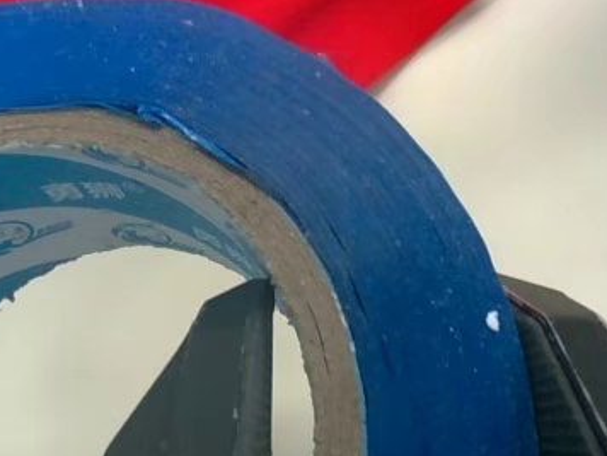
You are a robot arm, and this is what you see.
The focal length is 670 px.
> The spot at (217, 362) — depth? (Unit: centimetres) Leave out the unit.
7.2
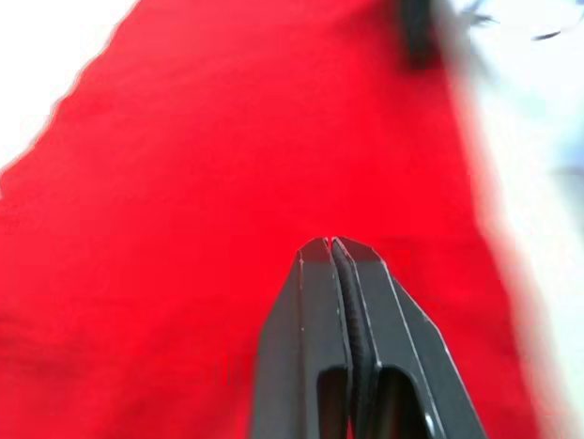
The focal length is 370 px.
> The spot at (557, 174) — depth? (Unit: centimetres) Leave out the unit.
16.7
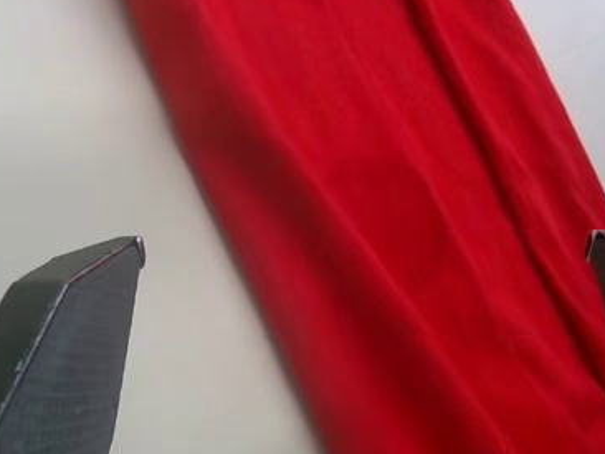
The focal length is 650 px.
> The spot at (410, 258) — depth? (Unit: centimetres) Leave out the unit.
18.4
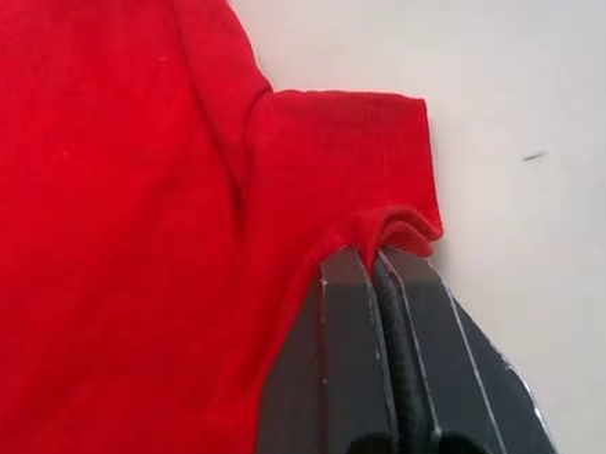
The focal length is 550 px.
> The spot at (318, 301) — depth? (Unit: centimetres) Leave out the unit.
7.4
